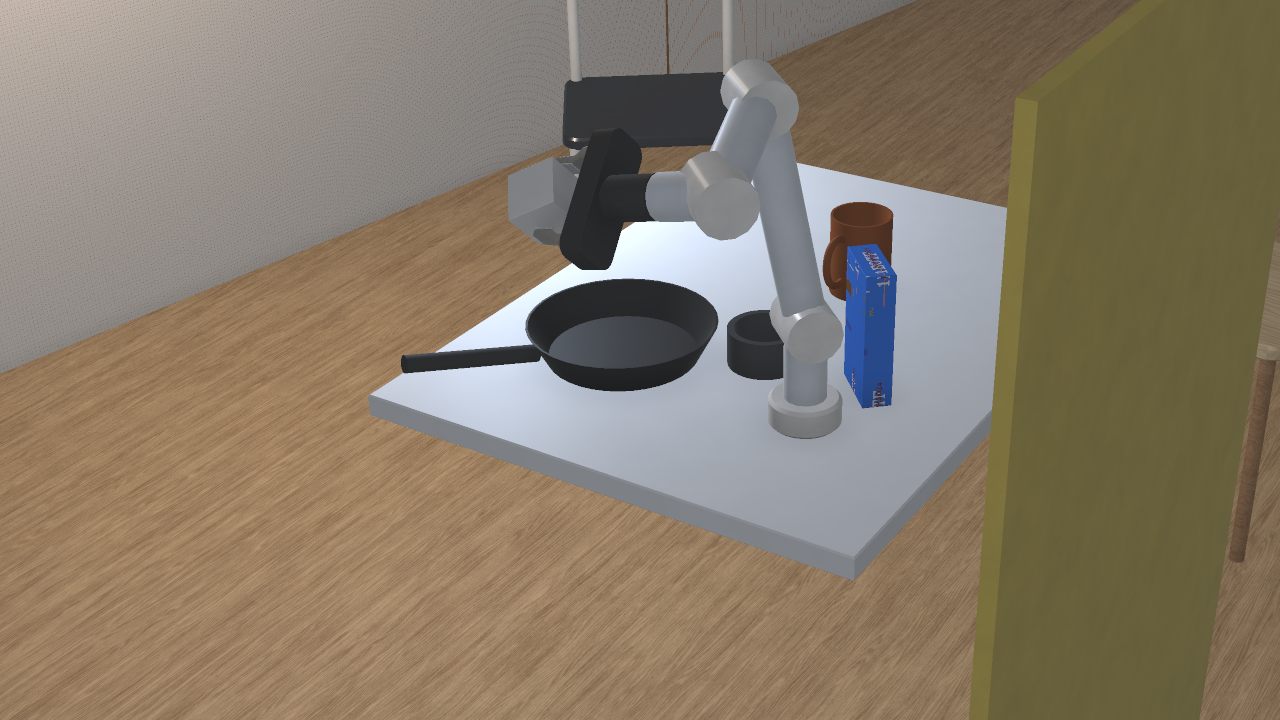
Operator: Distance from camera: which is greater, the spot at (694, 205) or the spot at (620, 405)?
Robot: the spot at (620, 405)
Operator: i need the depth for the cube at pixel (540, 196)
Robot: roughly 1.81 metres
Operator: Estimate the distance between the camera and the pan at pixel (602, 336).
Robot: roughly 2.23 metres
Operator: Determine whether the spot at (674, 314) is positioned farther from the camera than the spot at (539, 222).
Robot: yes
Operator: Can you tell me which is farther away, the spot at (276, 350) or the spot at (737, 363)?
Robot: the spot at (276, 350)
